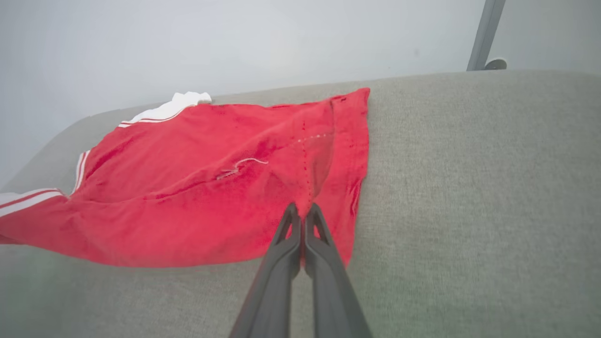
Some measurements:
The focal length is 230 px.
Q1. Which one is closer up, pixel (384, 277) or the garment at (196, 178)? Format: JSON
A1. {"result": "pixel (384, 277)"}

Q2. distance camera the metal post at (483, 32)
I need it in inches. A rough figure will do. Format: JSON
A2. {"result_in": 17}

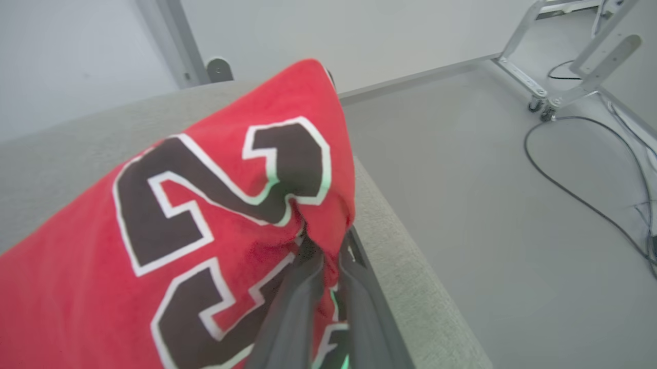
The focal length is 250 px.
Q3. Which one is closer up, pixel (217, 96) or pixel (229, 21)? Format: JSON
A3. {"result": "pixel (217, 96)"}

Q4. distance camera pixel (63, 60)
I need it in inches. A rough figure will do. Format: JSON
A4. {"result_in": 12}

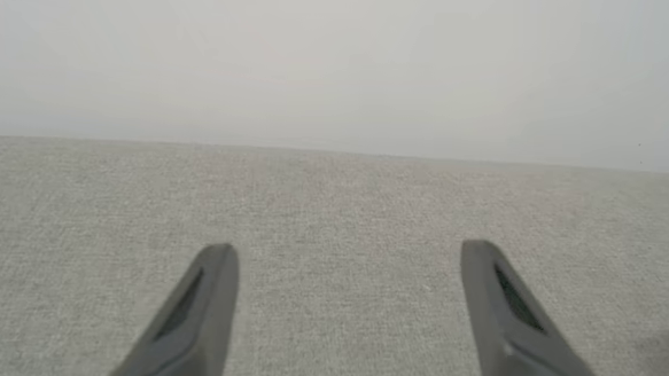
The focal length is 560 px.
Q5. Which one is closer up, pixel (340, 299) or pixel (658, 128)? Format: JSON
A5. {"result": "pixel (340, 299)"}

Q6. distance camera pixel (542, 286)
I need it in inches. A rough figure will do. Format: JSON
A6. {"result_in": 11}

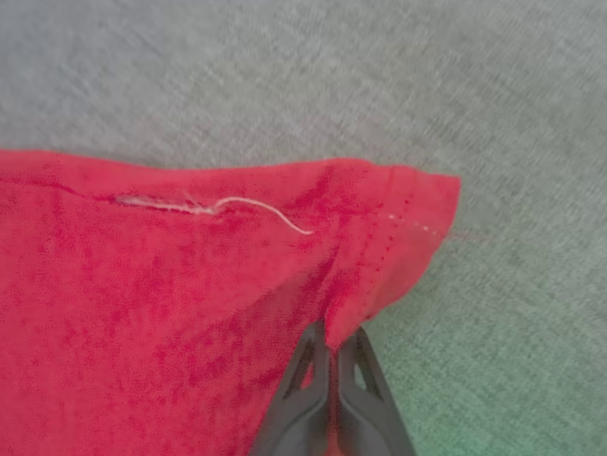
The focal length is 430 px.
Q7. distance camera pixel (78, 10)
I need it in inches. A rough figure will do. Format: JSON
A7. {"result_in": 5}

